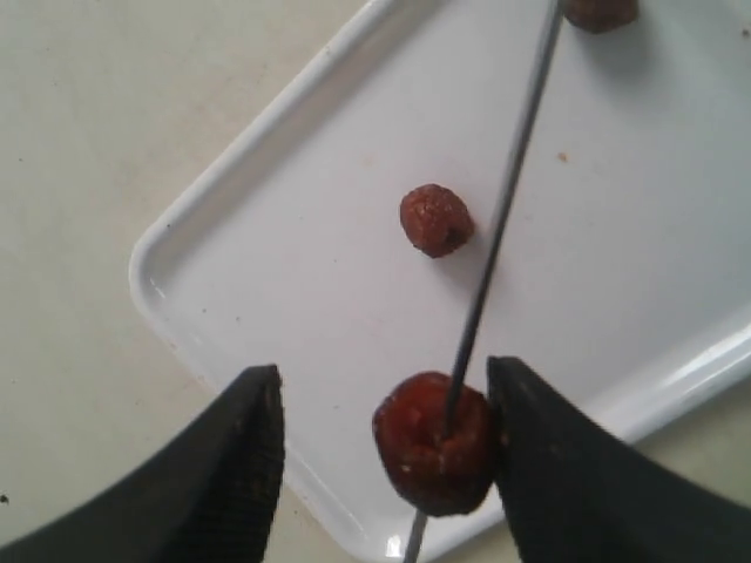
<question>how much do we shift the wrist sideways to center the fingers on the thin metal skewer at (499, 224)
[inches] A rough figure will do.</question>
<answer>2 in right</answer>
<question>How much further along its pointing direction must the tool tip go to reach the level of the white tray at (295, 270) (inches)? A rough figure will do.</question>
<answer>5 in</answer>
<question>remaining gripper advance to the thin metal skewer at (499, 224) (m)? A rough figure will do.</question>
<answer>0.11 m</answer>
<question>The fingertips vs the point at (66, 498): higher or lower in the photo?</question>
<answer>higher</answer>
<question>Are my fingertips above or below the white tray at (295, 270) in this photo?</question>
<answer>below</answer>
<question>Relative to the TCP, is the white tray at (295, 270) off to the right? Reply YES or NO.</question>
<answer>NO</answer>
